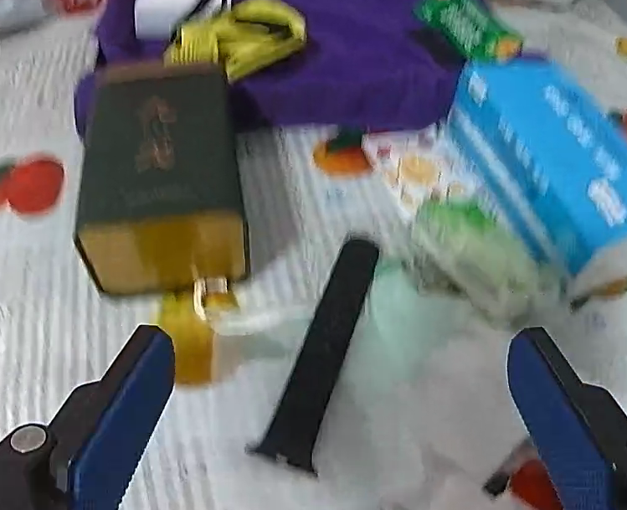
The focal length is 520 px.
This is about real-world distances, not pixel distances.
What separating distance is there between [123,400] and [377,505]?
0.526 ft

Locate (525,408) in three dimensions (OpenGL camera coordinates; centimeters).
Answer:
(4.5, -3.4, -10.2)

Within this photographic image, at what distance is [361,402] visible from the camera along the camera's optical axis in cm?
23.8

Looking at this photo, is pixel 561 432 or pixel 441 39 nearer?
pixel 561 432

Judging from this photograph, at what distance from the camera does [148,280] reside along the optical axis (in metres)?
0.249

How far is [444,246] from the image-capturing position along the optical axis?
0.843 feet

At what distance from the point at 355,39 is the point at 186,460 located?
345 mm

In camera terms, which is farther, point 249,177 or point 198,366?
point 249,177

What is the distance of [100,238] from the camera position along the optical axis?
216 mm

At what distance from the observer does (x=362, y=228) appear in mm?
300

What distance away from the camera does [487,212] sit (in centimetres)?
31.3

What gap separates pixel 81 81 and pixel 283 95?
0.134m

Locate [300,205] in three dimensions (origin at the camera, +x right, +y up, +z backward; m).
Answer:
(-0.008, 0.029, -0.306)

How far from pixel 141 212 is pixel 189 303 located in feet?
0.212

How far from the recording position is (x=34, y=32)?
39.5cm

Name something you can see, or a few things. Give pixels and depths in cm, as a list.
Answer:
- dark green box (158, 177): 22.7 cm
- blue tissue pack (560, 161): 26.4 cm
- small green tissue pack (468, 253): 24.8 cm
- purple cloth (351, 35): 40.7 cm
- white box (167, 6): 36.8 cm
- black strap (326, 353): 24.1 cm

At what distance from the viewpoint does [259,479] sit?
21.3 centimetres

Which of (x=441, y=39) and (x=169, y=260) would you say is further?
(x=441, y=39)
